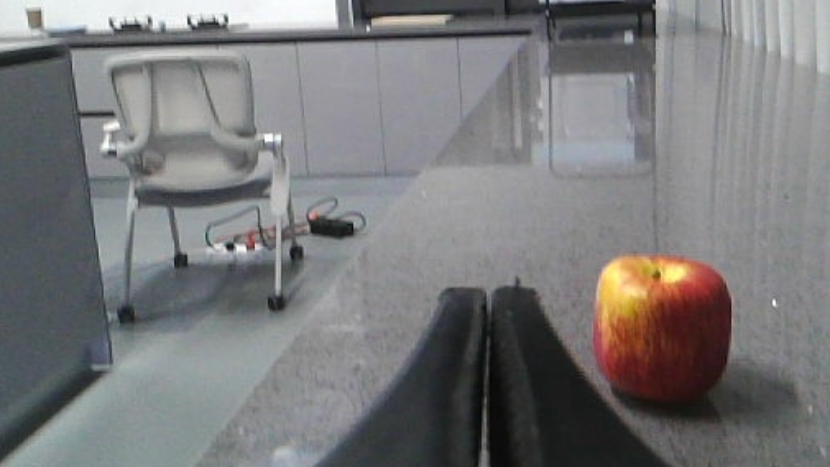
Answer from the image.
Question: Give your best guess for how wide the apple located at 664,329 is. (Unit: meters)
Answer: 0.066m

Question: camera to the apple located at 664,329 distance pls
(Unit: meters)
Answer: 0.386m

